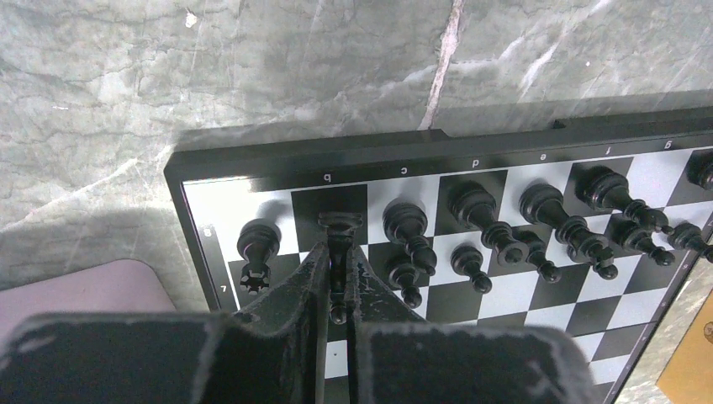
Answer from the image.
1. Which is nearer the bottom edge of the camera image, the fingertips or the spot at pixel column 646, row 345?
The spot at pixel column 646, row 345 is closer to the bottom edge than the fingertips.
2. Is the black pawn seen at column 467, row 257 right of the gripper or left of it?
The answer is right.
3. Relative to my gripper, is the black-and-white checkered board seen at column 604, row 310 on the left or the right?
Right for the black-and-white checkered board seen at column 604, row 310.
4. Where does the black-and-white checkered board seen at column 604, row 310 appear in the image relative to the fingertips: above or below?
The black-and-white checkered board seen at column 604, row 310 appears below the fingertips in the image.
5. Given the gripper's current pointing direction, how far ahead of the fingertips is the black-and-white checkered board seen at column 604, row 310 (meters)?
The black-and-white checkered board seen at column 604, row 310: 0.012 m.
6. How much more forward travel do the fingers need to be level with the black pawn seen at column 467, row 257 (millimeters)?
11 mm.
